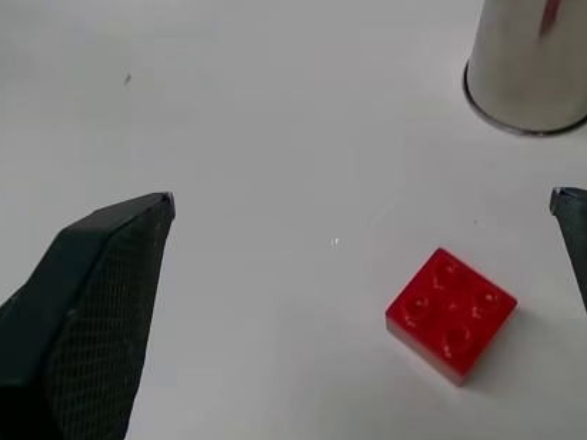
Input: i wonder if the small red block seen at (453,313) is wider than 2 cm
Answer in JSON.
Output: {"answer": true}
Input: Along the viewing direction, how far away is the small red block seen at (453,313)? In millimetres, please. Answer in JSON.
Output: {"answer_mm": 176}
